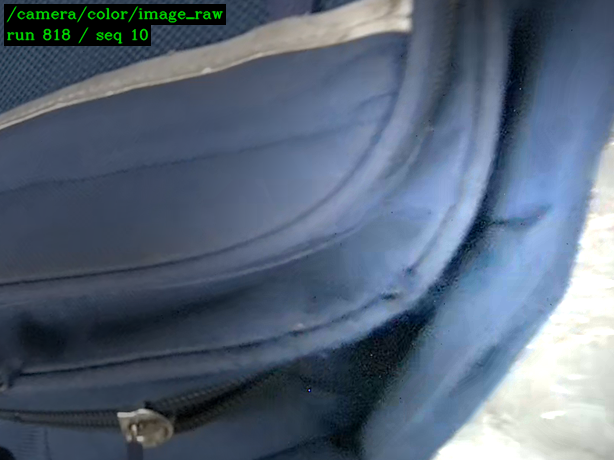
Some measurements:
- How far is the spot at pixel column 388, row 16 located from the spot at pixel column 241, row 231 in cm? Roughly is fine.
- around 5 cm
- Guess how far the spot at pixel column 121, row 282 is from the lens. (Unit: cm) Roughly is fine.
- around 11 cm
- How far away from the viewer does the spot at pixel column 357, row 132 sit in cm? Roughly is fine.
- around 11 cm
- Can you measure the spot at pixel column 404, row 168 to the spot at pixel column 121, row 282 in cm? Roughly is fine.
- around 6 cm
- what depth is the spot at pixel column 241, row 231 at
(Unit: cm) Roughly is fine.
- around 11 cm
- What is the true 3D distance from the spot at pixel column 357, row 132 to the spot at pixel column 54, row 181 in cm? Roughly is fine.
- around 8 cm
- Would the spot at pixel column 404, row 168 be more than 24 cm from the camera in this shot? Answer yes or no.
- no
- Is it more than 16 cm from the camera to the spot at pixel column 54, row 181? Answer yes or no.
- no
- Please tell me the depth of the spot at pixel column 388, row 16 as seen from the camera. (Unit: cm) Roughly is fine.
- around 11 cm
